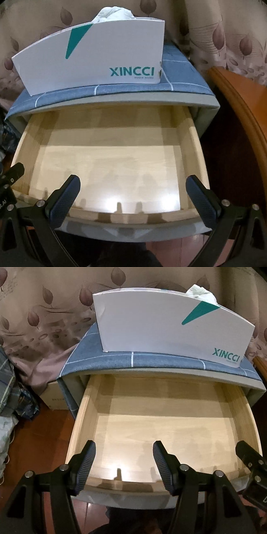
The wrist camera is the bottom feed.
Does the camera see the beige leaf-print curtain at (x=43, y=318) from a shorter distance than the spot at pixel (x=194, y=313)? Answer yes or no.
no
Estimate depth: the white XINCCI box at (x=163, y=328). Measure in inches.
about 6.7 in
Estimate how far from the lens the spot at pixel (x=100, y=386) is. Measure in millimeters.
about 312 mm
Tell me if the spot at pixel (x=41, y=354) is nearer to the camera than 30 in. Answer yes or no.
yes
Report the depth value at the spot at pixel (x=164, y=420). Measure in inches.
about 11.1 in
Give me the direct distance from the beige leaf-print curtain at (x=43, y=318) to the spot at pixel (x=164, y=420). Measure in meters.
about 0.613 m
